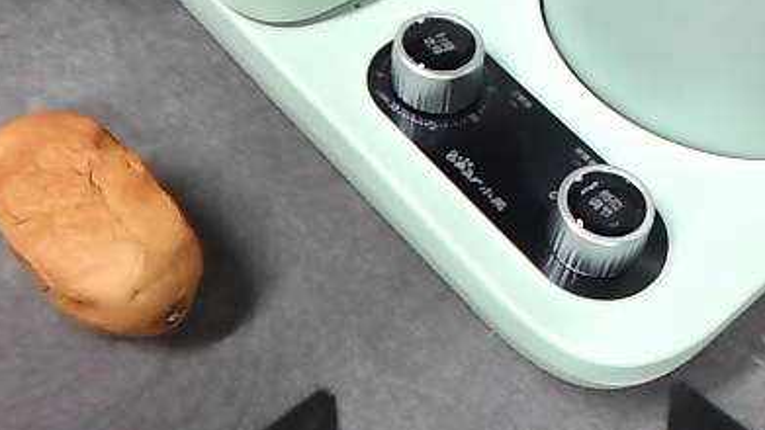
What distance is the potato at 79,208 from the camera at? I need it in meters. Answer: 0.294
